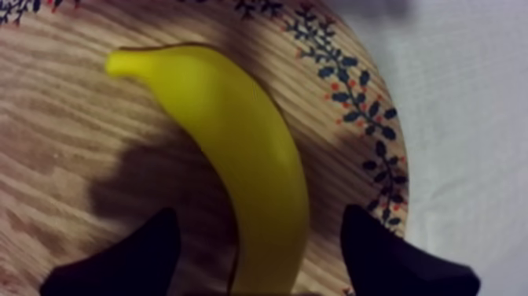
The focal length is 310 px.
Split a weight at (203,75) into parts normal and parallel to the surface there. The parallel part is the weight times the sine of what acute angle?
about 22 degrees
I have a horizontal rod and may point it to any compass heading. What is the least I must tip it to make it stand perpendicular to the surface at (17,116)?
about 86 degrees
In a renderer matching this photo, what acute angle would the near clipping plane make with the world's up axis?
about 73 degrees
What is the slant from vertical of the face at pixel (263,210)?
about 80 degrees
